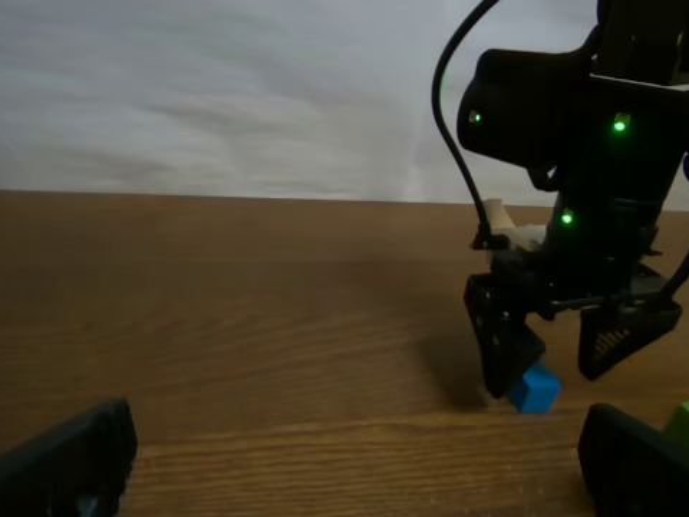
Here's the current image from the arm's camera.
How far is the pale wall at <190, 86> from where the picture was taken?
Options: 47.4 in | 21.7 in
-> 21.7 in
What's the distance from my viewpoint to the blue cube at <533, 388>?
Options: 13.4 in | 8.2 in
-> 13.4 in
Which is the closer of the two, pixel <62, 420> or pixel <86, 362>?
Options: pixel <86, 362> | pixel <62, 420>
-> pixel <62, 420>
For this image, determine the depth of pixel <376, 473>.
Options: 24.6 in | 11.4 in | 5.3 in
-> 11.4 in
